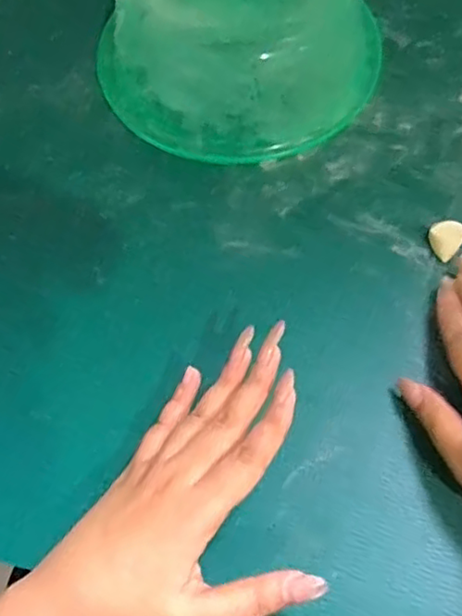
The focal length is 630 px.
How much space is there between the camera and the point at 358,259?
17.28 inches

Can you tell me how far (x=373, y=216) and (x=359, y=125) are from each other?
8.3 cm

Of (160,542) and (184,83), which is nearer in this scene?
(160,542)

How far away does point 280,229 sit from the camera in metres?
0.453

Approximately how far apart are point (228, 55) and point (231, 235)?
0.416ft

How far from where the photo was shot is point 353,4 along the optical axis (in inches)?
18.30

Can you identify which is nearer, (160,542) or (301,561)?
(160,542)

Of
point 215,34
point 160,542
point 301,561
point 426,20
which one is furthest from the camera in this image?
point 426,20

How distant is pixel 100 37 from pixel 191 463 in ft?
1.195

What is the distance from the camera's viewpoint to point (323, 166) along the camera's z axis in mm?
472

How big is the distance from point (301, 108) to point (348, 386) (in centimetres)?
21.7

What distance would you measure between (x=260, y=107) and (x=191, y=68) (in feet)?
0.190

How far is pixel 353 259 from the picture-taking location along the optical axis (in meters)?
0.439

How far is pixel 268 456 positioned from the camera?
33.0cm

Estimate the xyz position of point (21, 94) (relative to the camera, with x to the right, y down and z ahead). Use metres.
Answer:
(-0.171, -0.175, 0.514)

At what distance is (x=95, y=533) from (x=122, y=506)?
1.8 centimetres

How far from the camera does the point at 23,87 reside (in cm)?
51.7

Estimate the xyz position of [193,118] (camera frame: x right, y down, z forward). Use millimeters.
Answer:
(-28, -139, 460)

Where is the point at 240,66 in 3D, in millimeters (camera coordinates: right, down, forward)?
(7, -171, 441)

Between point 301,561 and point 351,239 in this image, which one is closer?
point 301,561

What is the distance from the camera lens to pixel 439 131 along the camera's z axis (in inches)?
18.84

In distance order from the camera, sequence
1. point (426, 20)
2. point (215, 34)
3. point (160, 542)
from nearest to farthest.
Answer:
1. point (160, 542)
2. point (215, 34)
3. point (426, 20)

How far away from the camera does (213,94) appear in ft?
1.475
